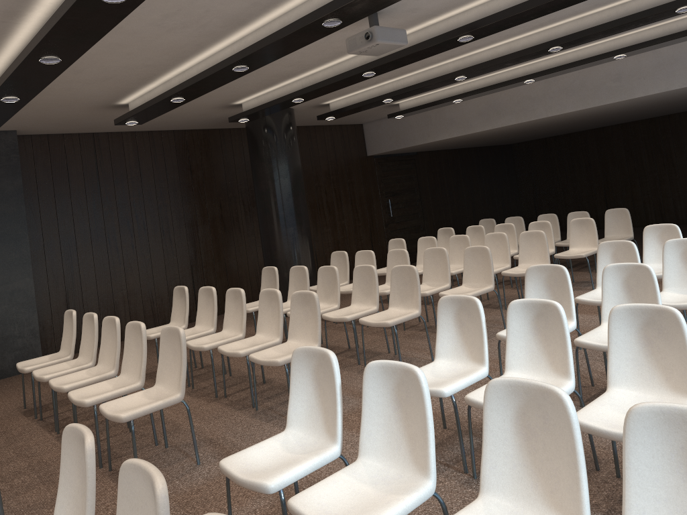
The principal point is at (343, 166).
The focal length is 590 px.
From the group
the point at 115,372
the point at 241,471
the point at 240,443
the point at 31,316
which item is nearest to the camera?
the point at 241,471

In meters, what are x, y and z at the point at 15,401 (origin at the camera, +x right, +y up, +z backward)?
(-3.48, -2.49, -6.23)

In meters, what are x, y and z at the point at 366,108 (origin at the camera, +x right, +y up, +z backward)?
(0.35, 0.87, -8.86)

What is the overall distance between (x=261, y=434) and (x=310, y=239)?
16.0 feet

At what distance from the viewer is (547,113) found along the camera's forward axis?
30.7ft

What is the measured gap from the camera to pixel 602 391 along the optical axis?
167 inches

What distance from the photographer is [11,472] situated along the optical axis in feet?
14.1

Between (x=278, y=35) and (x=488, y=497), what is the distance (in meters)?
3.43

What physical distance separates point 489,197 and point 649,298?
1122 centimetres

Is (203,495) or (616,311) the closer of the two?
(616,311)

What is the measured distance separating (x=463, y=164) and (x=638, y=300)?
1058 cm

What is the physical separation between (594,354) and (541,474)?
340cm

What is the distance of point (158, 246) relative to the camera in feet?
30.5

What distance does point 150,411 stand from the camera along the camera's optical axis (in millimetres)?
3835

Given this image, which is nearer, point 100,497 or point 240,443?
point 100,497

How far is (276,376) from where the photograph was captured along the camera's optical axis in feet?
18.9

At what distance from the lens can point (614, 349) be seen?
3036 millimetres

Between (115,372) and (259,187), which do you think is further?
(259,187)

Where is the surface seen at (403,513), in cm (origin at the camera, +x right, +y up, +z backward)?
(22, -129, -219)

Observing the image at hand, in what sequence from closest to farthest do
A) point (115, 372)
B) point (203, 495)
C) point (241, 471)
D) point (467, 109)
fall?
point (241, 471) < point (203, 495) < point (115, 372) < point (467, 109)

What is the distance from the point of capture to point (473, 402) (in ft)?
10.4

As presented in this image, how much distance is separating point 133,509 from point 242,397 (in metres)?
3.50

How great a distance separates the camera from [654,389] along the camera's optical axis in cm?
288
